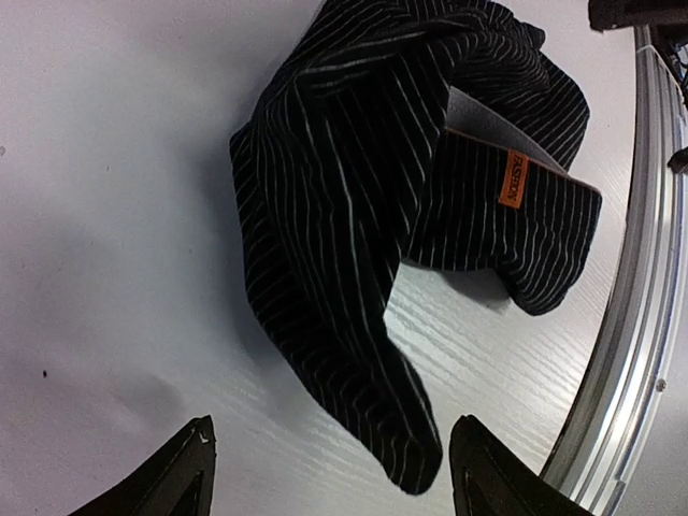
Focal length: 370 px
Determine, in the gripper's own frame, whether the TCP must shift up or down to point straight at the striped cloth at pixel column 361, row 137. Move the gripper up.
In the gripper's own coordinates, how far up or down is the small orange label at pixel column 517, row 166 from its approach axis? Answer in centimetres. Move the gripper 5.9 cm up.
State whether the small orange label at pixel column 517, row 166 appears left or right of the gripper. My answer: right.
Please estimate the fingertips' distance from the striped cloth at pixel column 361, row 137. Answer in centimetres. Close to 9.0 cm.
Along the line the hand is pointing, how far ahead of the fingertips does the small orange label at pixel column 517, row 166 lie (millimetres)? Close to 88 mm.
